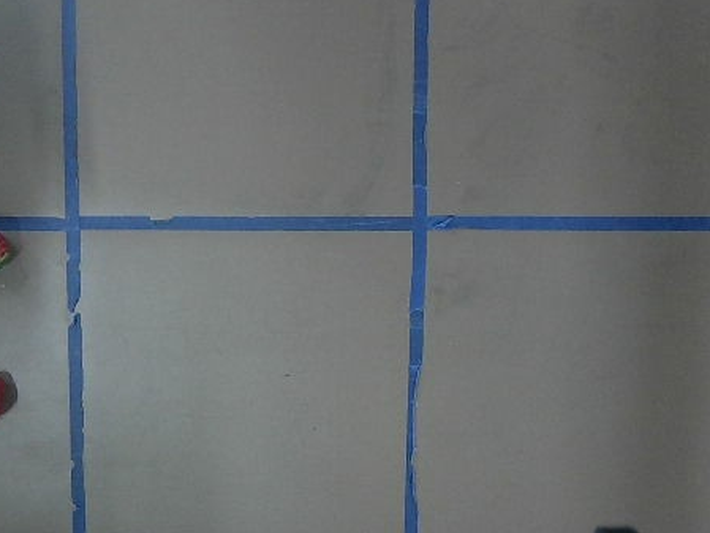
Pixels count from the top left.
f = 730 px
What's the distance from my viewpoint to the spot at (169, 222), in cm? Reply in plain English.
The spot at (169, 222) is at a depth of 51.0 cm.
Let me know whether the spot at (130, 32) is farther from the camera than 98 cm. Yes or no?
No
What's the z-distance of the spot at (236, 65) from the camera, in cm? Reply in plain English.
From the lens, the spot at (236, 65) is about 50.5 cm away.
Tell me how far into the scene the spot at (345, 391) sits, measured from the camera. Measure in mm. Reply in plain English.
From where the picture was taken, the spot at (345, 391) is about 528 mm away.
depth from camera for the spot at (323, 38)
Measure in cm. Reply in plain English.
The distance from the camera to the spot at (323, 38) is 50.7 cm.
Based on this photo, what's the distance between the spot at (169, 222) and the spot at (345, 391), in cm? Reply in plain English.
The distance of the spot at (169, 222) from the spot at (345, 391) is about 17.4 cm.
